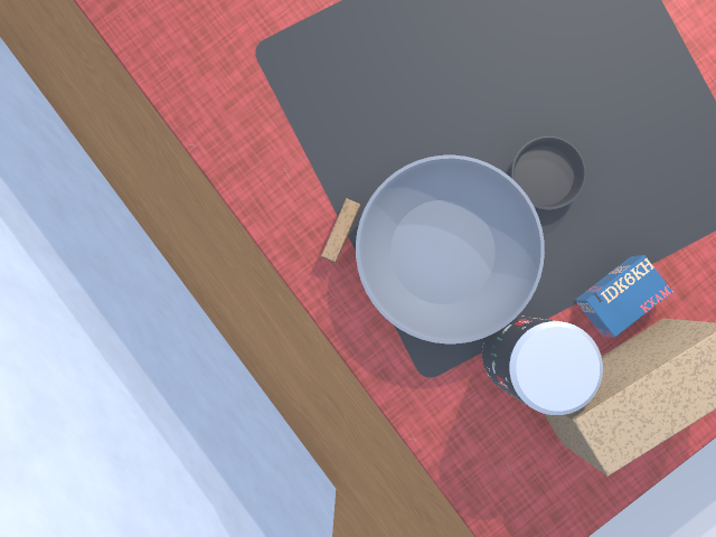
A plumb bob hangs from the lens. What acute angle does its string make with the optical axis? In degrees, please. Approximately 2 degrees.
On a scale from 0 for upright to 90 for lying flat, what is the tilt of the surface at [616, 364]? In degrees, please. Approximately 0 degrees.
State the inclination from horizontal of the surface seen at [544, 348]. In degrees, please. Approximately 0 degrees.
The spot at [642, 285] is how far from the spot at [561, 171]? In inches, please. Approximately 5.1 in.
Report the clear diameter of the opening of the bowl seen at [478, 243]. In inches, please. Approximately 6.4 in.
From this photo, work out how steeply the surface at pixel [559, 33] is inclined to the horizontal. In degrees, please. Approximately 0 degrees.
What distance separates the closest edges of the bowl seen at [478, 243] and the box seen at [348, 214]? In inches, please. Approximately 0.6 in.
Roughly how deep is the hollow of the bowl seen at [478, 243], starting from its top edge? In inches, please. Approximately 1.7 in.
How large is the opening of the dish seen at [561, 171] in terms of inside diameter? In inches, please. Approximately 2.7 in.
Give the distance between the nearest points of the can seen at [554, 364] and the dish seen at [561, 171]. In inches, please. Approximately 4.0 in.
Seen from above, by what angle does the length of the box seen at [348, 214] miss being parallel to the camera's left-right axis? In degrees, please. Approximately 67 degrees.
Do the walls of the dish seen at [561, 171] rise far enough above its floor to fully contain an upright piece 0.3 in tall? Yes.
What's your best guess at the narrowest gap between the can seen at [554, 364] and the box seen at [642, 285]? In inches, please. Approximately 1.5 in.
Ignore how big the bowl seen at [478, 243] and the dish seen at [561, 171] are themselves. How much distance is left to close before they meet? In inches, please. Approximately 0.6 in.
